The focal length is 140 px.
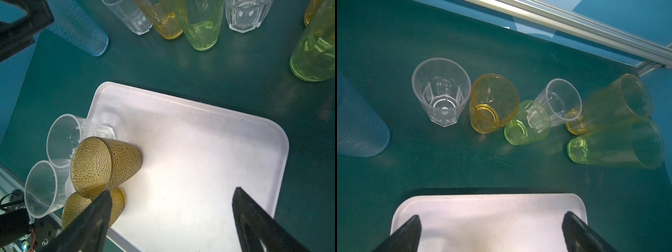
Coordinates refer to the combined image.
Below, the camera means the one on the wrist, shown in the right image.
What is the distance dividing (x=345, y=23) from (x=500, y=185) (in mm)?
427

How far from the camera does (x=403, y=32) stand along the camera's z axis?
0.990 ft

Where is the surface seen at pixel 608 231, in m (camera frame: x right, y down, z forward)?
(0.246, 0.236, 0.341)

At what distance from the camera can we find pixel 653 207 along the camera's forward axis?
16.58 inches

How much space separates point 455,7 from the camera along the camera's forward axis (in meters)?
0.361

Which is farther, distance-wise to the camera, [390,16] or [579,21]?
[579,21]

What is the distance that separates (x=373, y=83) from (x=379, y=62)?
4.5cm

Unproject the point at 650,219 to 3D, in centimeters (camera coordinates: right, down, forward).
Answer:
(39.5, 23.8, 40.3)

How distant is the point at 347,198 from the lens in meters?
0.185

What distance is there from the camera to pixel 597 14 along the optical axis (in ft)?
1.427

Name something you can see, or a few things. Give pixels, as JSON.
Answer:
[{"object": "clear faceted tumbler", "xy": [443, 93]}]

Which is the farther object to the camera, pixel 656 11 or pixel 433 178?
pixel 656 11

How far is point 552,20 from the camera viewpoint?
38.0cm

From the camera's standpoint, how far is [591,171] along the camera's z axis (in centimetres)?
37.7

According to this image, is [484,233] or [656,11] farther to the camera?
[656,11]

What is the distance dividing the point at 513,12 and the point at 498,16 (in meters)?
0.061

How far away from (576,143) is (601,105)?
0.092 metres

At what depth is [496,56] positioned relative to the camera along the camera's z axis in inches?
14.81
